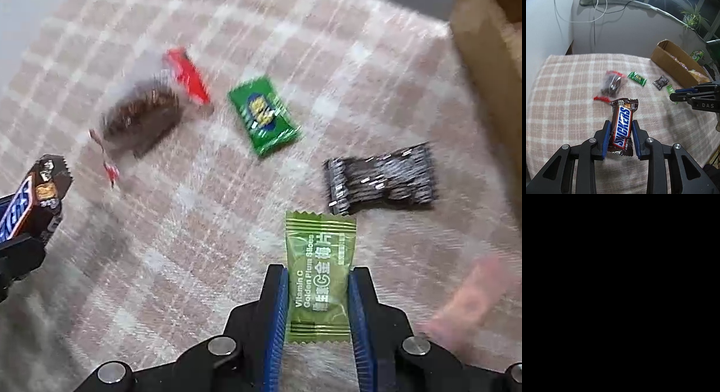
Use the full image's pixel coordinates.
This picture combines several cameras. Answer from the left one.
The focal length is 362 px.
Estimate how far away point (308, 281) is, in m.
0.116
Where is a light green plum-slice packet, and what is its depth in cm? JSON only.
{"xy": [319, 279], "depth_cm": 11.6}
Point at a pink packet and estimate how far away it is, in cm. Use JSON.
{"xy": [470, 302], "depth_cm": 14.5}
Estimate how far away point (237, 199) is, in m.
0.177
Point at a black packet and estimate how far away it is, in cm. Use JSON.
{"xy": [382, 179], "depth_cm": 16.1}
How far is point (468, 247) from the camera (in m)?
0.156
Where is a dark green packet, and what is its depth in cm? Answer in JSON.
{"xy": [265, 118], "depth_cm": 18.2}
